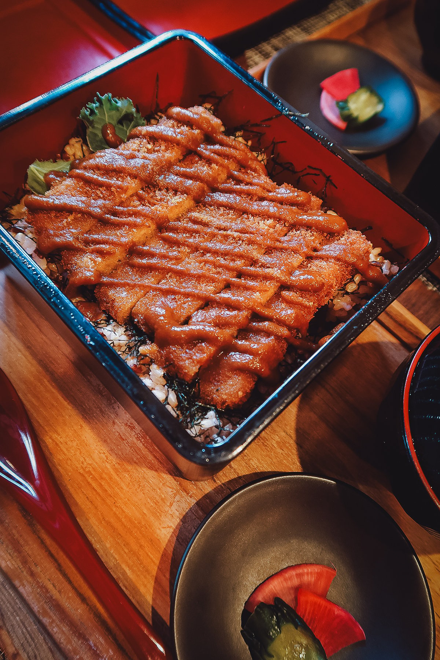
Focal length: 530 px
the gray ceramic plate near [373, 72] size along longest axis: 9.9 centimeters
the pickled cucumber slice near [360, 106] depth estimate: 32.0 centimeters
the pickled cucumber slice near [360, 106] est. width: 2.0 centimeters
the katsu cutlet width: 10.8 centimeters
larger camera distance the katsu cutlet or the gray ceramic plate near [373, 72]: the gray ceramic plate
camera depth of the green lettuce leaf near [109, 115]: 27.0 centimeters
